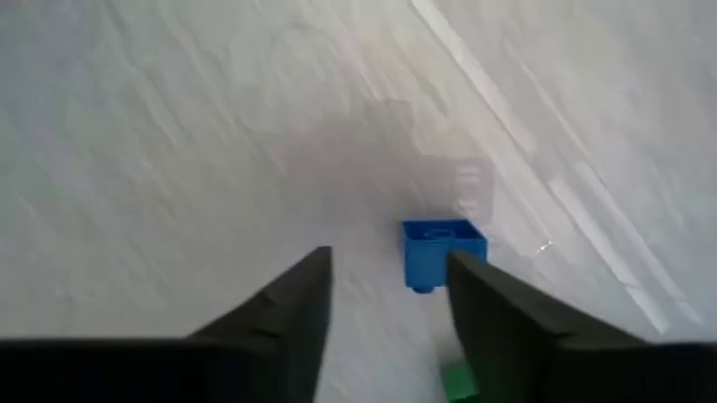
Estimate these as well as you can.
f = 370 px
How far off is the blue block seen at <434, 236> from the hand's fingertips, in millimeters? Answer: About 46 millimeters.
